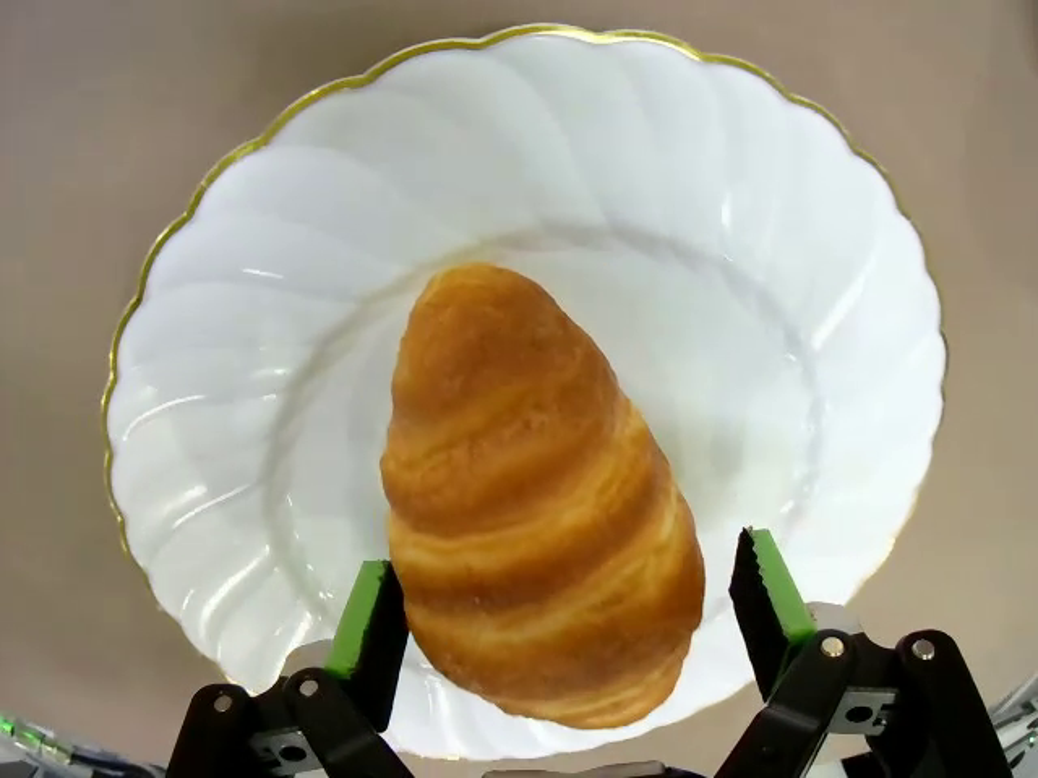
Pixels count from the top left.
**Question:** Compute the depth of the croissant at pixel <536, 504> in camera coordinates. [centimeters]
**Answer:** About 10.3cm

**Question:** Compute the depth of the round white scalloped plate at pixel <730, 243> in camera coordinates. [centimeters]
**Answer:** About 11.2cm

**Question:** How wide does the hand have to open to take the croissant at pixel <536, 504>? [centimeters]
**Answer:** About 6.0cm

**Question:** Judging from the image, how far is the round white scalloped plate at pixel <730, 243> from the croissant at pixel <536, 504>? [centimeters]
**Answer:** About 6.5cm

